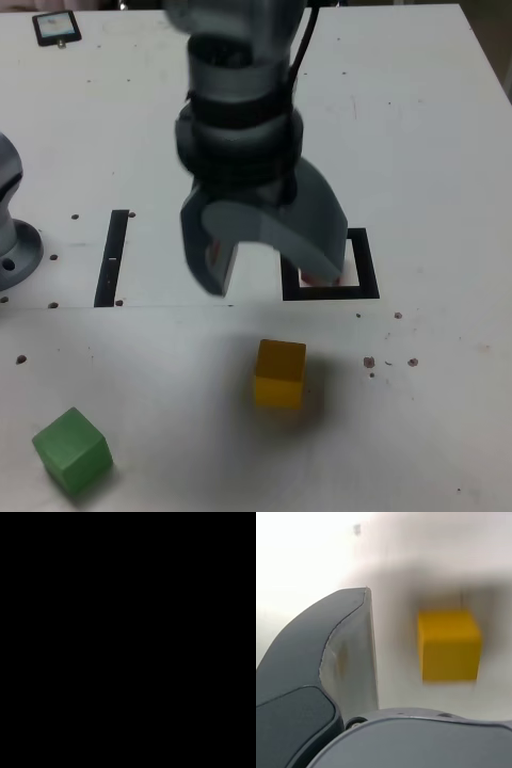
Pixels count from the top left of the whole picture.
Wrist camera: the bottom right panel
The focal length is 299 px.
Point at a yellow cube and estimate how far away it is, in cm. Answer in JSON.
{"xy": [448, 645], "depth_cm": 20.5}
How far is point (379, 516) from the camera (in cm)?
20.0
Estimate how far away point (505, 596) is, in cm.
22.7
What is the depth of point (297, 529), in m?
0.207
